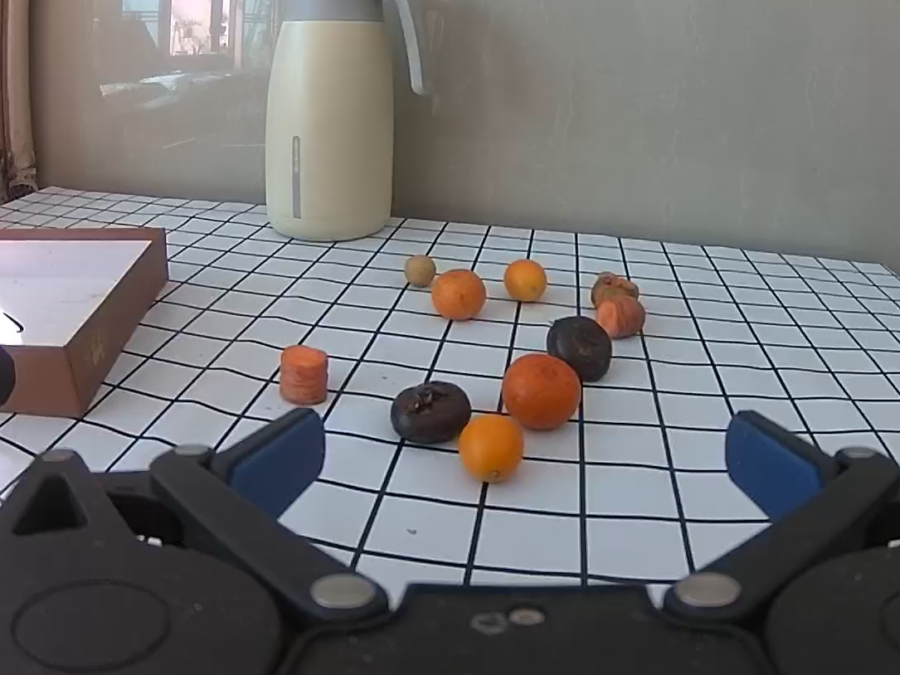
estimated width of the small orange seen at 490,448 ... 0.031 m
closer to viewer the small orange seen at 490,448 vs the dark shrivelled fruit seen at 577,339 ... the small orange
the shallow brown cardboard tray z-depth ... 0.265 m
